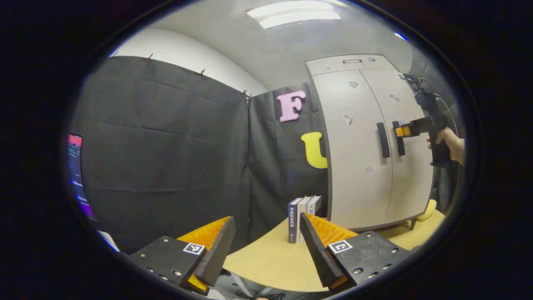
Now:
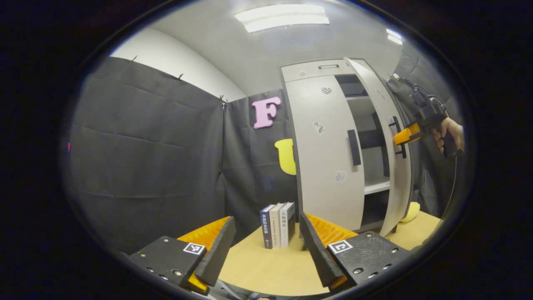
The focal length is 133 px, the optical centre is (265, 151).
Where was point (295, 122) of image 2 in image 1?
[325, 114]
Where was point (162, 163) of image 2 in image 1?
[188, 156]
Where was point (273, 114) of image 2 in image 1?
[298, 107]
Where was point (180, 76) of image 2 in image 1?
[202, 72]
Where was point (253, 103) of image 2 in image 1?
[278, 97]
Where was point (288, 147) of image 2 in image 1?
[315, 140]
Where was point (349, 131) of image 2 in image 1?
[378, 124]
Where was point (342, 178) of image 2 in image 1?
[371, 171]
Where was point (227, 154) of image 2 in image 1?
[253, 147]
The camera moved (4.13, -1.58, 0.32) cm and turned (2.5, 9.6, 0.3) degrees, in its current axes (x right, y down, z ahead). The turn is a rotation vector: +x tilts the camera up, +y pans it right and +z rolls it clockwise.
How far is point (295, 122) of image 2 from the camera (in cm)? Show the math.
Match in image 1: (325, 114)
Lens distortion: too large to triangulate
Depth by eye ≈ 56.2 cm
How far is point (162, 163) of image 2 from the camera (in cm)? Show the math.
Match in image 1: (188, 156)
Lens distortion: too large to triangulate
Depth by eye ≈ 69.0 cm
